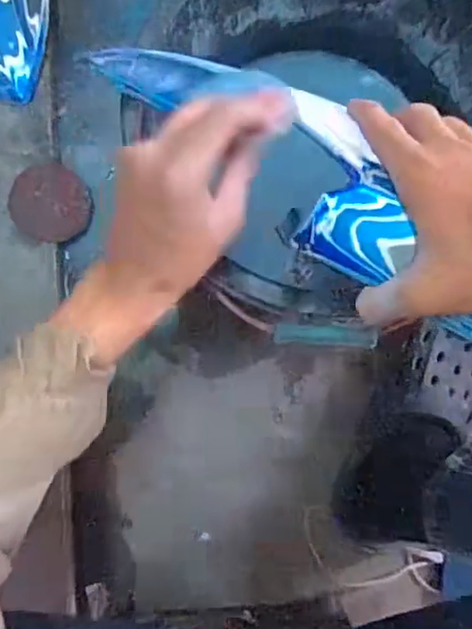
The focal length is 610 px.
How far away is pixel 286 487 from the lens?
707 mm

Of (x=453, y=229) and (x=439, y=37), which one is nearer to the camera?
(x=453, y=229)

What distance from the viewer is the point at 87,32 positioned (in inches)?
29.55

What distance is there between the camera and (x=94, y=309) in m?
0.36

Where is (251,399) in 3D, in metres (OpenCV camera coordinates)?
(0.017, 0.099, 0.715)

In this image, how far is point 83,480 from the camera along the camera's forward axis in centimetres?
67.8

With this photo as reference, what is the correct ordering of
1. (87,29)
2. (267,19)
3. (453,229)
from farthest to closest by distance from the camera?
(87,29), (267,19), (453,229)

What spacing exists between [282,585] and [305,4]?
60.4cm

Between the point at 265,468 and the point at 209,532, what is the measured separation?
0.10m

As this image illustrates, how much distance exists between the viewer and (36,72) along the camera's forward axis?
0.72m

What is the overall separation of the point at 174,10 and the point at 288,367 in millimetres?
392

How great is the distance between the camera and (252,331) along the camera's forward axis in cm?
70.6

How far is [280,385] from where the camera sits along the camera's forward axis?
0.71m

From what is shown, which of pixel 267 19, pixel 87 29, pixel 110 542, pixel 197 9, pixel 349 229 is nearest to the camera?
pixel 349 229

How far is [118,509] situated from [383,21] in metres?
0.58

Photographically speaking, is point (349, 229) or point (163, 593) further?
point (163, 593)

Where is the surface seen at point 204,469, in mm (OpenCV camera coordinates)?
(-37, 181, 712)

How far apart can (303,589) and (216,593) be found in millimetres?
97

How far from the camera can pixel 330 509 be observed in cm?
70.2

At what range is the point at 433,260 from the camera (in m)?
0.32

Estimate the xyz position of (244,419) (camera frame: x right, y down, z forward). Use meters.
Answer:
(0.009, 0.122, 0.716)
